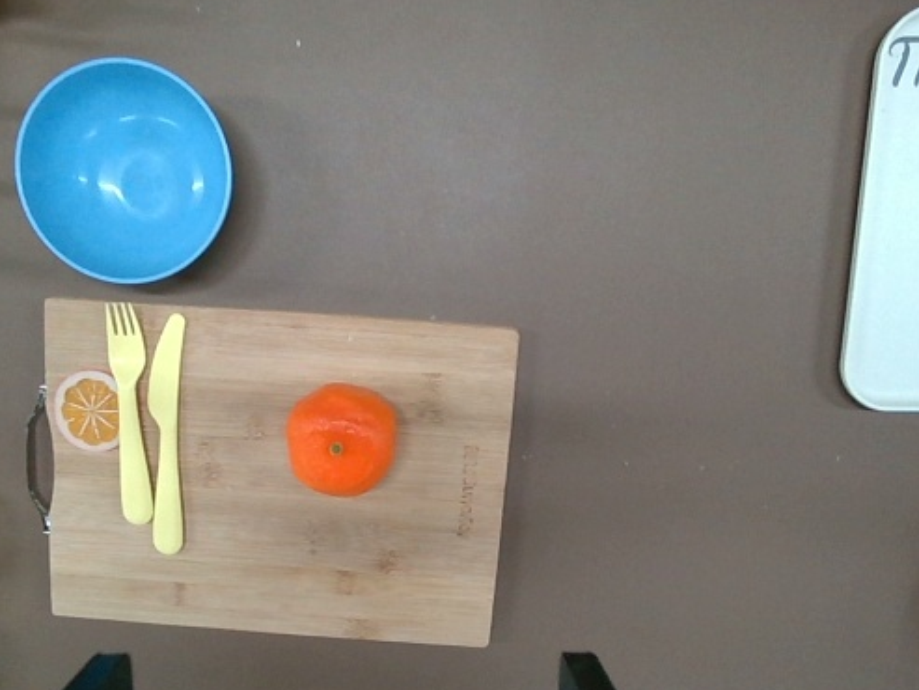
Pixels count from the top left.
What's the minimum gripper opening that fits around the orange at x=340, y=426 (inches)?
2.7in

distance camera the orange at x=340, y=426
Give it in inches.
17.7in

